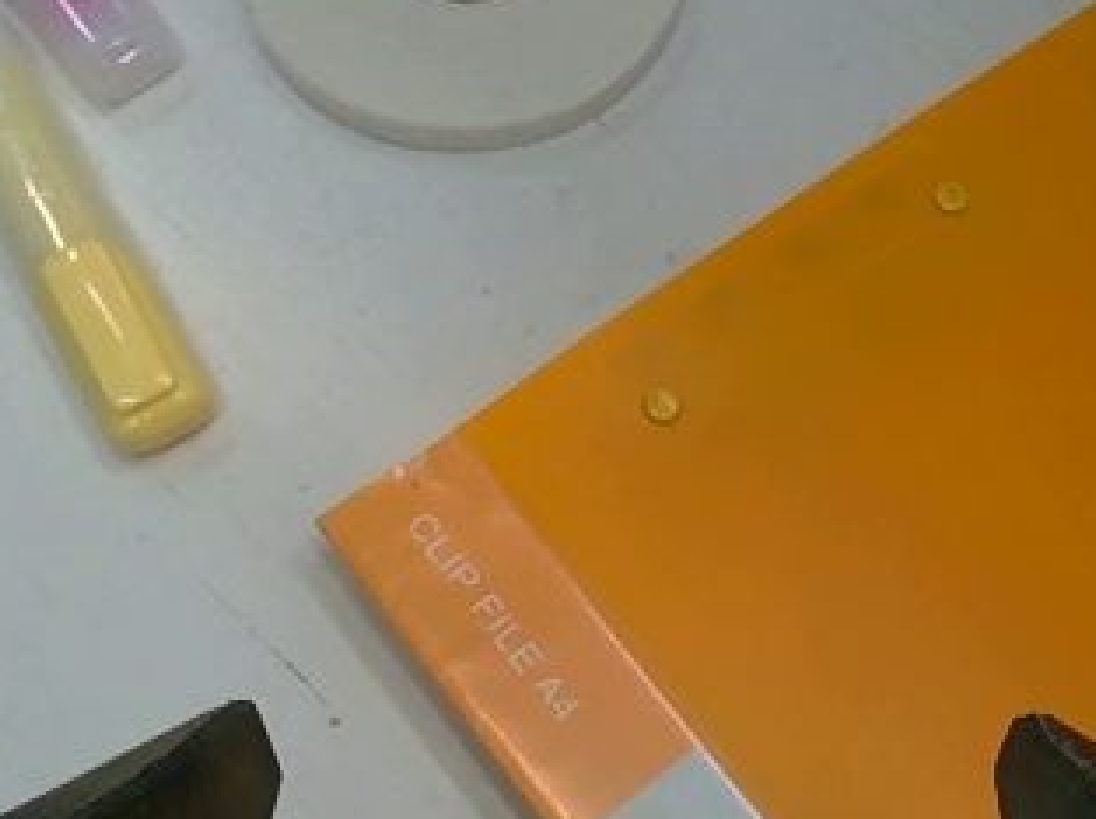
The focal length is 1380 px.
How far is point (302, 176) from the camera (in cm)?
31.9
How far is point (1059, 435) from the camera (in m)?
0.308
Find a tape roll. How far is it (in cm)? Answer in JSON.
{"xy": [404, 64], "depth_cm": 32.1}
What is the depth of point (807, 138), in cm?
33.2
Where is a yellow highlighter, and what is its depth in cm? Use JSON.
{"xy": [15, 152], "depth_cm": 30.5}
